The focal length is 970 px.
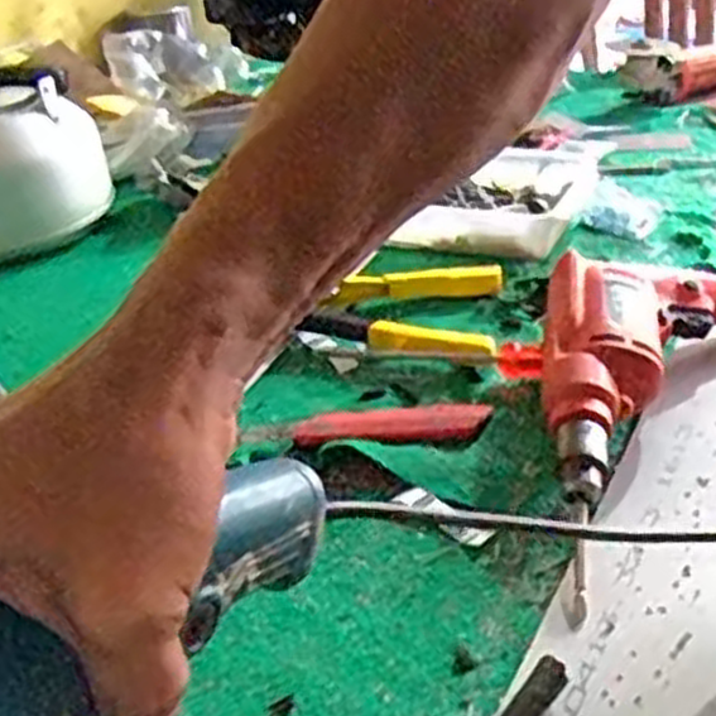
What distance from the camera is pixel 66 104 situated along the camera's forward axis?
1.06 metres

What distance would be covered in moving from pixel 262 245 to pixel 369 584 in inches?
12.94

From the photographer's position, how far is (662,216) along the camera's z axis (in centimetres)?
94.4

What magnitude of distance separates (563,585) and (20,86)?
0.83 m

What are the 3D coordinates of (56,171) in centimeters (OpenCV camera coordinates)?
(-32.4, -20.2, 105.5)

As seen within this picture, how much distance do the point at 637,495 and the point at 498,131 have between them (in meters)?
0.34

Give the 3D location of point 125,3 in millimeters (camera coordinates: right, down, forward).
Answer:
(-420, -643, 1745)

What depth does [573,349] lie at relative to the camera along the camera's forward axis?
0.63 metres

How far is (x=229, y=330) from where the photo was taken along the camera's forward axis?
27.7cm

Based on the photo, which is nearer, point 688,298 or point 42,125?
point 688,298

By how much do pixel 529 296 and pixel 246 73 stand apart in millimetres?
921

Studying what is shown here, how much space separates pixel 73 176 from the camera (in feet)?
3.50

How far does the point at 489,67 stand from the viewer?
312mm

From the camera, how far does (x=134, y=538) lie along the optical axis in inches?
9.92

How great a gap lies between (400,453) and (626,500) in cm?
15.0

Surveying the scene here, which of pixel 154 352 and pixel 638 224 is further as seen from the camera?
pixel 638 224

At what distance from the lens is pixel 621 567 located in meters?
0.54

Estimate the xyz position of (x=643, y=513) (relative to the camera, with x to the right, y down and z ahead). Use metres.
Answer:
(0.170, 0.092, 0.580)

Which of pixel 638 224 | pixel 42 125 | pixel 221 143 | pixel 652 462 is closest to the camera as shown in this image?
pixel 652 462

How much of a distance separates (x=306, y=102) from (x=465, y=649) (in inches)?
12.90

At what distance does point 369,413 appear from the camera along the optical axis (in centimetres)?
68.9

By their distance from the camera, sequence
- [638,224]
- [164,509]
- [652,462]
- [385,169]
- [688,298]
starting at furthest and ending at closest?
[638,224]
[688,298]
[652,462]
[385,169]
[164,509]
